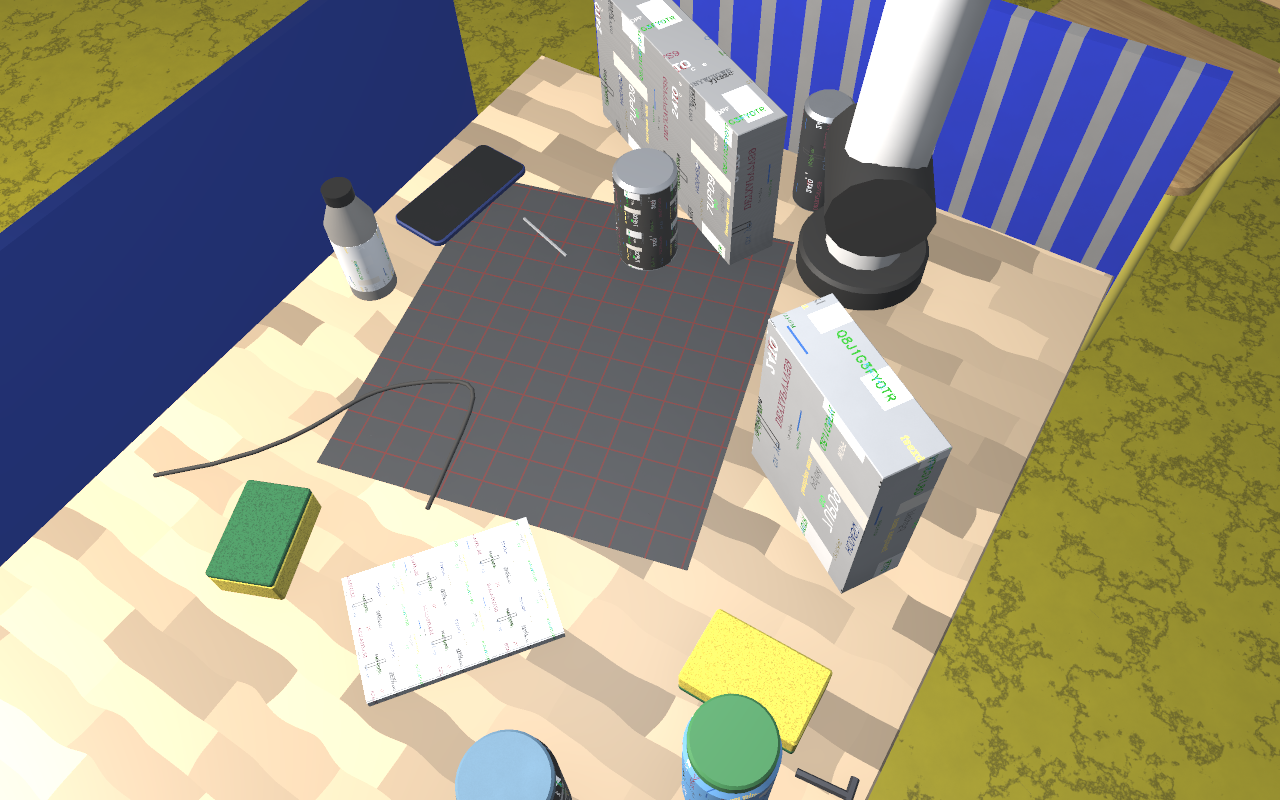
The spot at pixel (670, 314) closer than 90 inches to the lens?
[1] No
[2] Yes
[2]
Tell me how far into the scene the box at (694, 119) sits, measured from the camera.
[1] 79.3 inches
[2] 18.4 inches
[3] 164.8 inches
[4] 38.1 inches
[4]
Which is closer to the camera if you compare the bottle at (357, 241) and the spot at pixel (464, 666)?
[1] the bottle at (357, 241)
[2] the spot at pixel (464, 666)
[2]
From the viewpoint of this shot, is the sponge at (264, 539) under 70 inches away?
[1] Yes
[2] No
[1]
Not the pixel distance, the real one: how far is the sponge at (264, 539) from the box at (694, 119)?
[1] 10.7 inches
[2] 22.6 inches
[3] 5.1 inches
[2]
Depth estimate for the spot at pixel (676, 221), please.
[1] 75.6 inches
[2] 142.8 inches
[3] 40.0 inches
[3]
